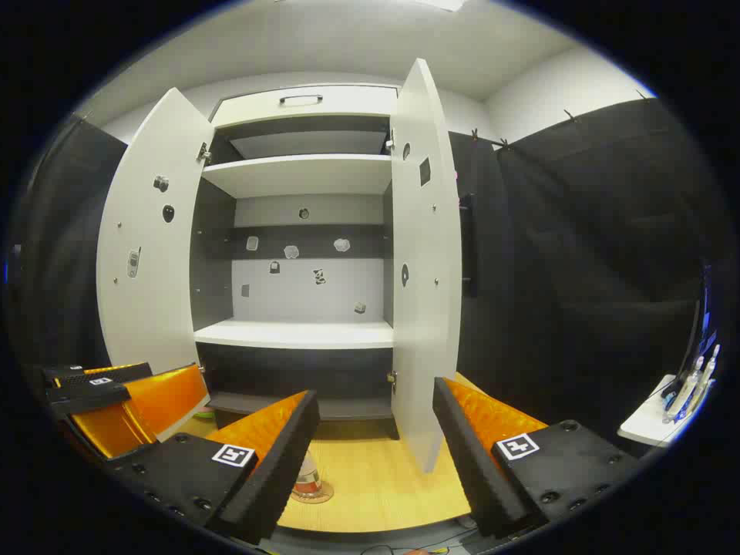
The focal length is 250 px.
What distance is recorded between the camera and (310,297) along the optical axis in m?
0.845

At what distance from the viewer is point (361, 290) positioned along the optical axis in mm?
886

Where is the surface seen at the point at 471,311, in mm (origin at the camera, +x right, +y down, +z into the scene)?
(511, 189, 1153)

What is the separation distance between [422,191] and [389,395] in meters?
0.621

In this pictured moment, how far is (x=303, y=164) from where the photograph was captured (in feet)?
1.834

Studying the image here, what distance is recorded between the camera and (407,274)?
0.455 metres

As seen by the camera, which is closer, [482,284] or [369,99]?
[369,99]

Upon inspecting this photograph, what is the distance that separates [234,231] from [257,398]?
62.8cm

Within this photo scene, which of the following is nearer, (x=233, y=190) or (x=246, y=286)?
(x=233, y=190)

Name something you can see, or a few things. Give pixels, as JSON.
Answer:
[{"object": "small white stand", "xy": [648, 422]}, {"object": "bottle", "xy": [308, 479]}]

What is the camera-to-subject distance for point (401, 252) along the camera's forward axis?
49.3 centimetres

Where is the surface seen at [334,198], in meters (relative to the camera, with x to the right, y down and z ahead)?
(-0.127, -0.329, 0.853)

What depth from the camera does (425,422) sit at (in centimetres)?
31.8

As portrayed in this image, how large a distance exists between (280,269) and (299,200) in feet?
0.951

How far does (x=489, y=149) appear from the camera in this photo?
1.177m

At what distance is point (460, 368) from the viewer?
1.148m

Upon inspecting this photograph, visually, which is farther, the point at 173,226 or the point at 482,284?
the point at 482,284

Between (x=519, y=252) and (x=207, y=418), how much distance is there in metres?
1.596
